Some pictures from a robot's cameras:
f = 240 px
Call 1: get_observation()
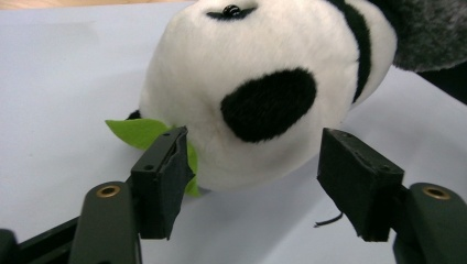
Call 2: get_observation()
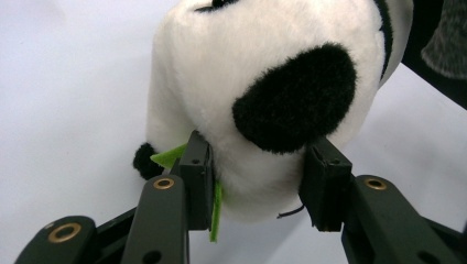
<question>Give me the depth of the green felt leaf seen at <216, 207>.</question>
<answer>91 mm.</answer>
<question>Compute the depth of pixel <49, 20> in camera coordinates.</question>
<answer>212 mm.</answer>
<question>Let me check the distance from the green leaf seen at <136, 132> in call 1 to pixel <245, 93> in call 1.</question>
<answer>69 mm.</answer>
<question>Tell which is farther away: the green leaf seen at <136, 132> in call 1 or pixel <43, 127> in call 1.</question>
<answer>Pixel <43, 127> in call 1.</answer>
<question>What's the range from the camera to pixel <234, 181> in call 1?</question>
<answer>144 mm.</answer>
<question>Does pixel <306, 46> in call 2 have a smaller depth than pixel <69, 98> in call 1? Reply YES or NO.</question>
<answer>YES.</answer>
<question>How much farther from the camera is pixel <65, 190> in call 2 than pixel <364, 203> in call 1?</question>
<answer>68 mm.</answer>
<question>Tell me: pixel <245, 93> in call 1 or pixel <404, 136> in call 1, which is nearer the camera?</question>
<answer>Pixel <245, 93> in call 1.</answer>
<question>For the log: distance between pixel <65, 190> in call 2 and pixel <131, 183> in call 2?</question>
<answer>36 mm.</answer>
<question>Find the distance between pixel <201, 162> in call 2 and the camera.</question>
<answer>77 mm.</answer>
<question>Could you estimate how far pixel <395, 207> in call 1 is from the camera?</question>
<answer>65 mm.</answer>
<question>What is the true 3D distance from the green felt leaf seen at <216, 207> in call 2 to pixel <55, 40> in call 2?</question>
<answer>211 mm.</answer>
